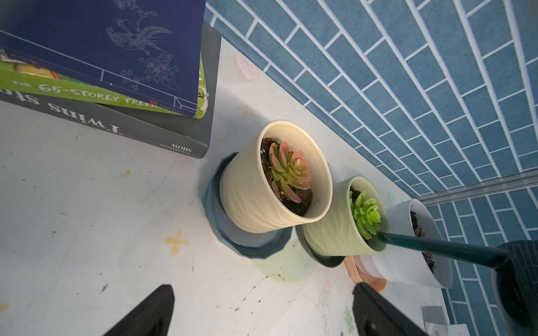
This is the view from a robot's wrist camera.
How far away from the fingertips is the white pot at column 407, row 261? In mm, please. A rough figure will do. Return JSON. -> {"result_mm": 278}
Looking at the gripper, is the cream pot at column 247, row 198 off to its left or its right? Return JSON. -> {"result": "left"}
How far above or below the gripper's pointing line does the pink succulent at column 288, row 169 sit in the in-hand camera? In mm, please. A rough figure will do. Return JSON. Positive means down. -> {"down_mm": -8}
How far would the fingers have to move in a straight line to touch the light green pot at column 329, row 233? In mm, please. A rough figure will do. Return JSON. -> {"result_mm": 184}
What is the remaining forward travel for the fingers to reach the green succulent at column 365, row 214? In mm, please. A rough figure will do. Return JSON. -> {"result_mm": 143}
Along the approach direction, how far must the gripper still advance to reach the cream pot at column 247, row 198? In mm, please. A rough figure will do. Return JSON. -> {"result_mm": 94}
